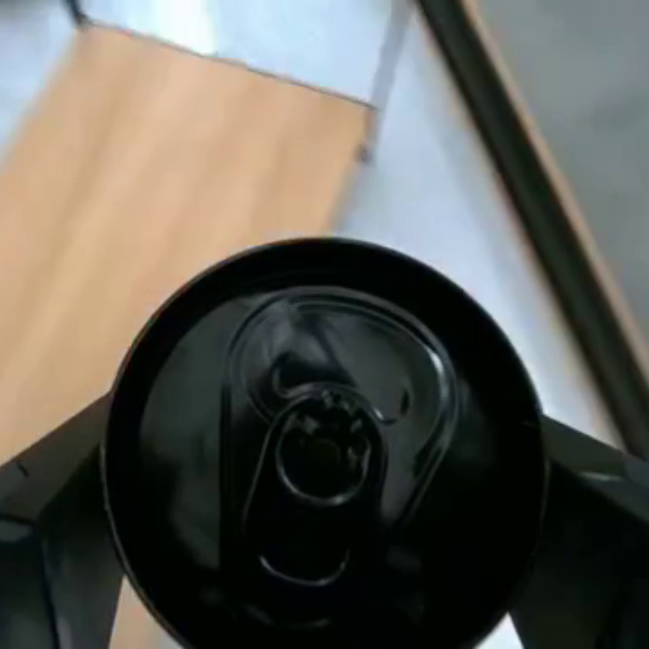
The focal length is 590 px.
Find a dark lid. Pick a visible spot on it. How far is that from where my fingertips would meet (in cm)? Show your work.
Where the fingertips would meet: at (302, 421), depth: about 10.9 cm
Dark lid: at (325, 469), depth: about 8.2 cm
Ahead = object depth - fingertip depth = 8.2 - 10.9 = -2.7 cm
Right of the fingertips: about 0.1 cm
Down from the fingertips: about 0.2 cm
Straight-line distance = sqrt(ahead^2 + right^2 + down^2) = sqrt((-2.7)^2 + 0.1^2 + 0.2^2) = 2.7 cm
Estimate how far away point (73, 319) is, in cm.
30.6
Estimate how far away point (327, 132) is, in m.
0.333
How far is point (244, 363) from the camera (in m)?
0.088
